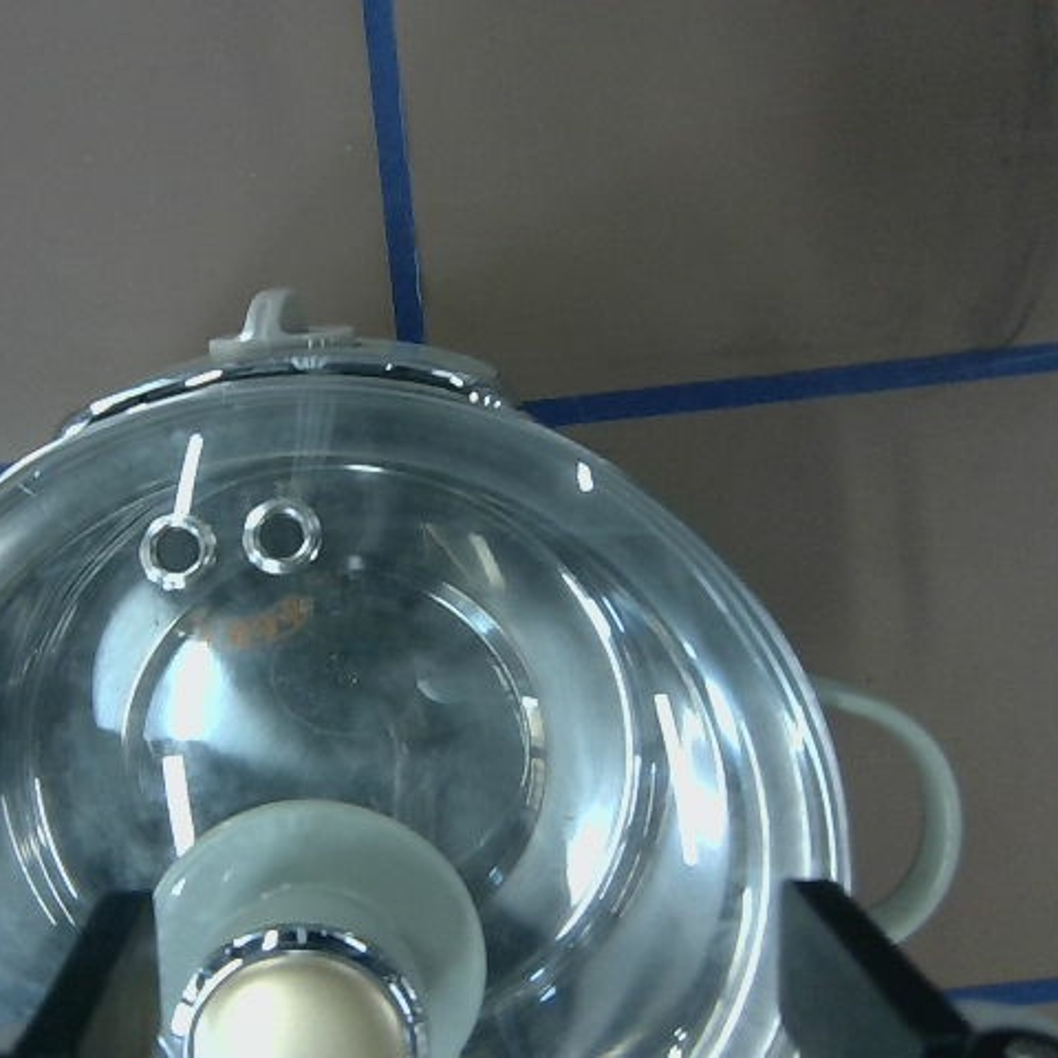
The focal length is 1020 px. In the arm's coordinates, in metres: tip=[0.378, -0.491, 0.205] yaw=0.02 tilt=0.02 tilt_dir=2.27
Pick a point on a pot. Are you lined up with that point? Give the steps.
Pot: pixel (314, 651)
Where the gripper would land: (425, 646)
Gap right in the image ≈ -0.033 m
Gap up in the image ≈ 0.018 m
Image right, in the arm's axes = (cos(yaw), sin(yaw)) = (cos(0.02), sin(0.02)) = (1.000, 0.020)
Image up, in the arm's axes = (-sin(yaw), cos(yaw)) = (-0.020, 1.000)
Move = gap right × image right + gap up × image up = -0.033 × (1.000, 0.020) + 0.018 × (-0.020, 1.000) = (-0.033, 0.017) m
Goal = tip + move = (0.378, -0.491) + (-0.033, 0.017) = (0.345, -0.474) m
Distance to move = √((-0.033)² + 0.017²) = 0.037 m
Lined up (within 0.02 m)? 0.037 ≥ 0.02, so no
